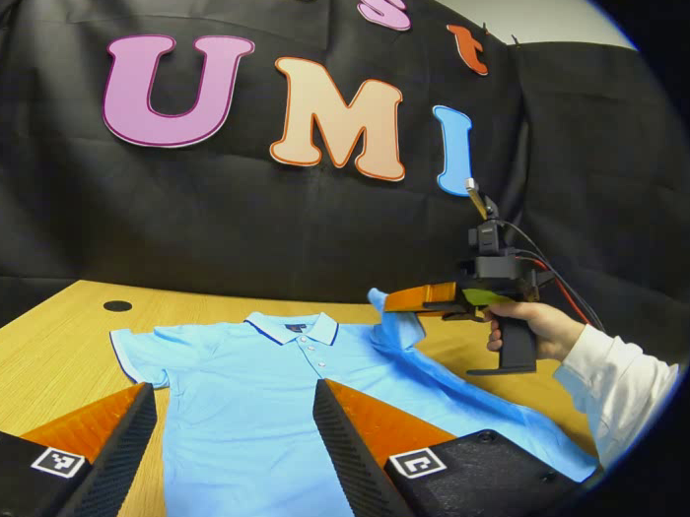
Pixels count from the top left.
Find the depth of pixel (213, 407). (in m) A rough figure will do. about 0.26 metres
I need to know: is the wooden table seen at (23, 356) over 0.09 metres from the camera? (yes/no) yes
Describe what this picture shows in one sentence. A person's hand holds a gripper that is lifting one sleeve of a light blue polo shirt on a wooden table, with big cut-out letters on a black backdrop behind.
What is the depth value of the light blue polo shirt seen at (240, 445) (m)? A rough figure will do. about 0.22 metres
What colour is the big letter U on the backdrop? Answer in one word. Purple
Is pixel (222, 242) farther from the camera than pixel (461, 208), or is it the other way around? pixel (461, 208)
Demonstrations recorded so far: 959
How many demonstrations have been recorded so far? So far, 959 demonstrations have been recorded.
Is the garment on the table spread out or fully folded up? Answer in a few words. Spread out
